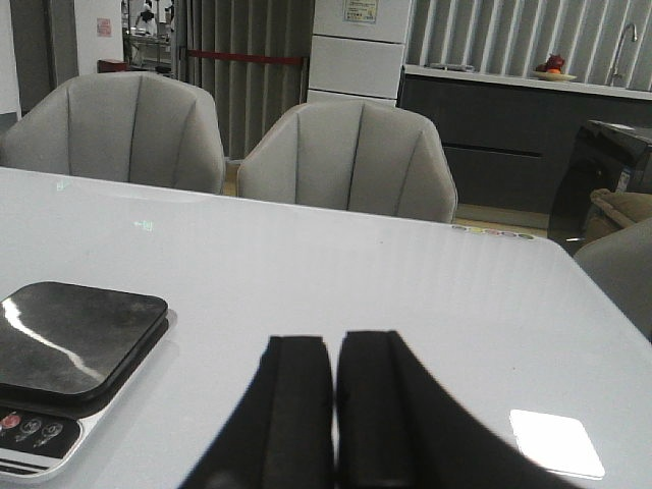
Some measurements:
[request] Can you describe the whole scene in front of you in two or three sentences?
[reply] I'm looking across a mostly empty white table, with a black-topped device with round controls on the left and a flat white square on the right. Padded grey-beige chairs stand around the table. Behind them are a white cabinet or fridge, a dark-fronted counter and pleated curtains or panels.
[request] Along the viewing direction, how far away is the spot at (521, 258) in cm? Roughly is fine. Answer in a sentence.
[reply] The depth of the spot at (521, 258) is 76 centimeters.
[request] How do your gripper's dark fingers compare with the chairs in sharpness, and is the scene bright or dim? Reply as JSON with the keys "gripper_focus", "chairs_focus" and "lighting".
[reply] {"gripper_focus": "blurry", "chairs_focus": "sharp", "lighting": "bright"}
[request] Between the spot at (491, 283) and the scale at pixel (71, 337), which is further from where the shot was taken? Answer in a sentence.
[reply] Comparing the scale at pixel (71, 337) with the spot at (491, 283), the object at greater depth is the spot at (491, 283).
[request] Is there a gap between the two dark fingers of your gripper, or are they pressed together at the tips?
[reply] Slightly apart, with a narrow gap
